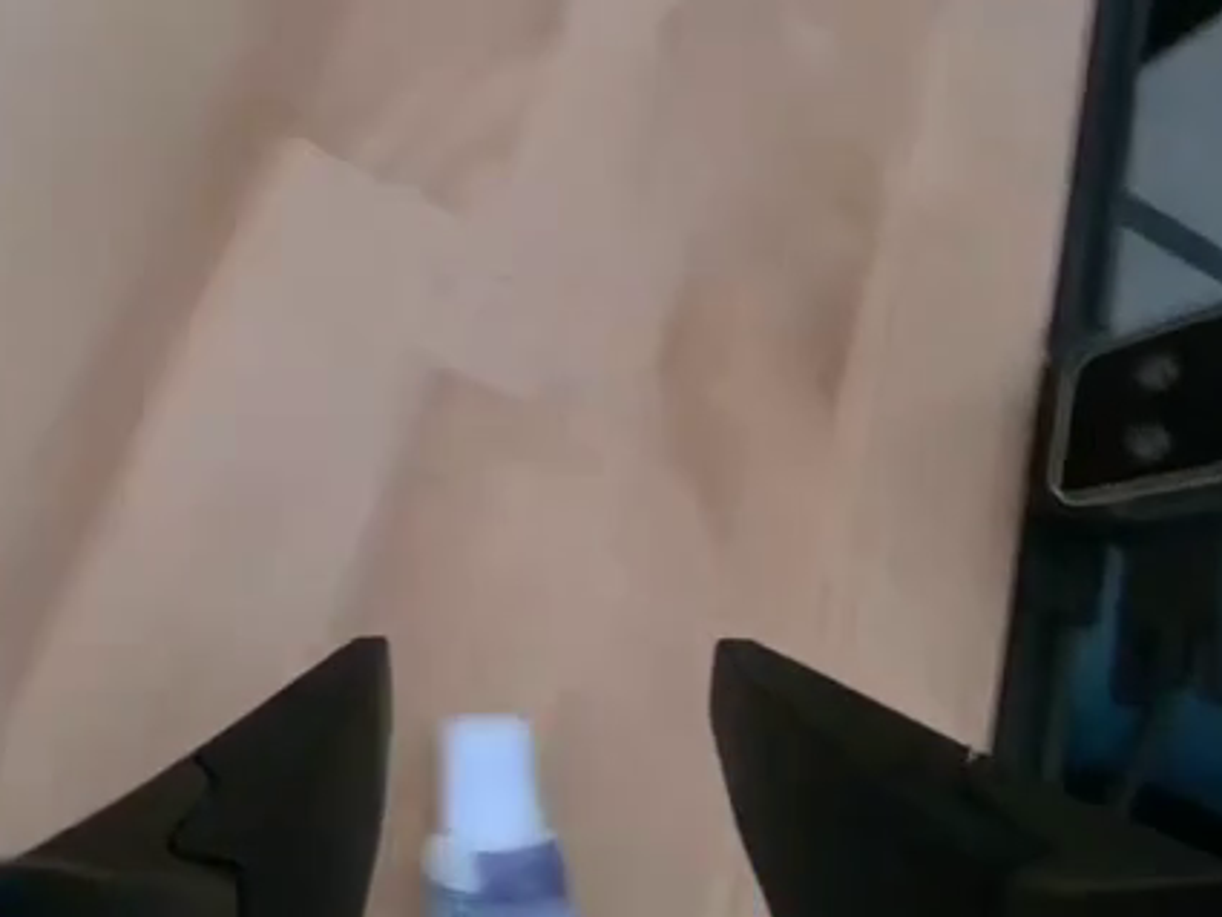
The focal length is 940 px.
Plotting raw top-origin pixel (x, y) centers on a standard y-up chart, which point sits nearer the chart's top, the small toothpaste tube located at (501, 909) or the white cap located at (487, 757)? Answer: the small toothpaste tube
If this photo were turned upside down, which would then appear higher in it: the white cap located at (487, 757) or the small toothpaste tube located at (501, 909)? Answer: the small toothpaste tube
